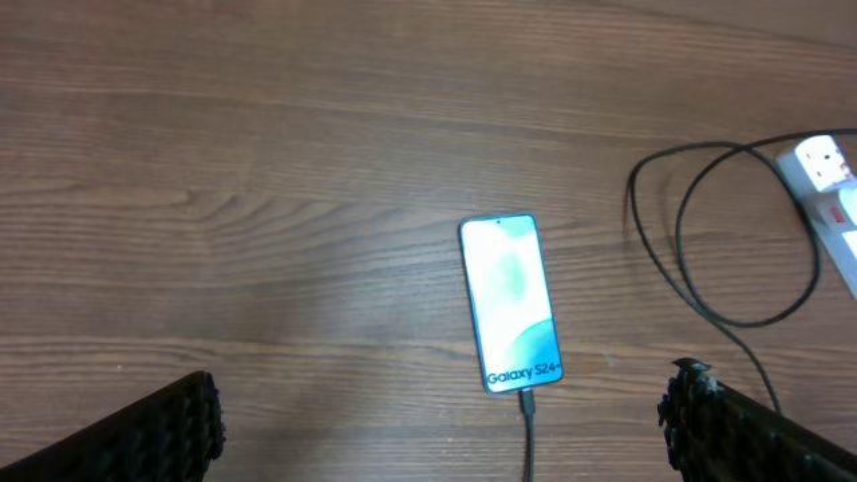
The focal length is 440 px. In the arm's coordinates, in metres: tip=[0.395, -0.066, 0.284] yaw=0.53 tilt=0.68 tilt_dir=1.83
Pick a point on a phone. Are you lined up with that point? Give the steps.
Phone: pixel (501, 245)
Where the gripper would land if it went straight down: (356, 344)
Error right in the picture ≈ 0.128 m
Error up in the picture ≈ 0.090 m
Picture right, in the arm's axes = (cos(yaw), sin(yaw)) = (cos(0.53), sin(0.53)) = (0.863, 0.506)
Picture up, in the arm's axes = (-sin(yaw), cos(yaw)) = (-0.506, 0.863)
Move = error right × picture right + error up × picture up = 0.128 × (0.863, 0.506) + 0.090 × (-0.506, 0.863) = (0.065, 0.142) m
Target = tip + move = (0.395, -0.066) + (0.065, 0.142) = (0.460, 0.076) m
Distance to move = √(0.065² + 0.142²) = 0.156 m
Lined up (within 0.02 m)? 0.156 ≥ 0.02, so no
